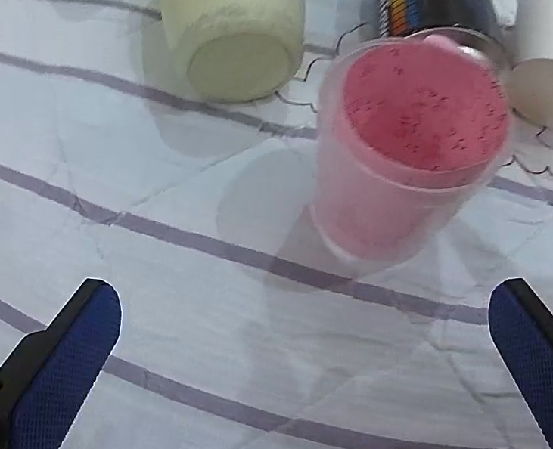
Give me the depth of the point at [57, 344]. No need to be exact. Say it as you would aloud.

Nine centimetres

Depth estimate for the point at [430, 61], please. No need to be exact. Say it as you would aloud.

Sixteen centimetres

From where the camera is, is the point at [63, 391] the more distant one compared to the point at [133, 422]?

Nope

